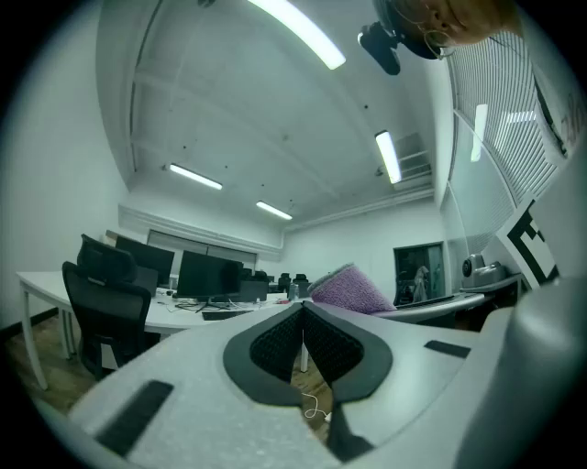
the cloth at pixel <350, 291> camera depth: 4.7 inches
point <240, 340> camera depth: 2.3 inches
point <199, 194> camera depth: 138.0 inches
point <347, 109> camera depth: 68.5 inches
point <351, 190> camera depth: 144.5 inches
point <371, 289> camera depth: 4.7 inches
